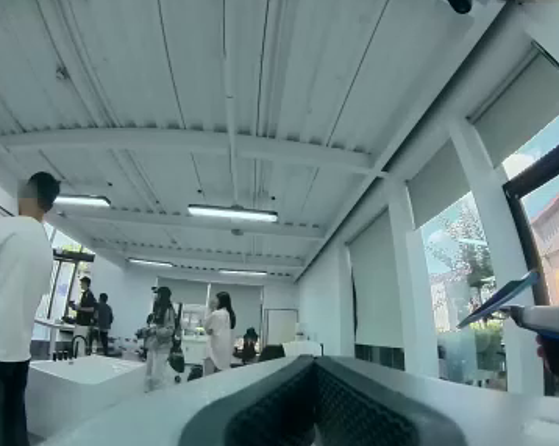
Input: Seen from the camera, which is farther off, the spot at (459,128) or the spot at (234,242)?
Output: The more distant is the spot at (234,242).
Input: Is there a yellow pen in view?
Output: no
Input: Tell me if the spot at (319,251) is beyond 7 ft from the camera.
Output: yes
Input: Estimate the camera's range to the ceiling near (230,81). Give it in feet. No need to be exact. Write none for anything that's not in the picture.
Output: I'd say 5 ft.
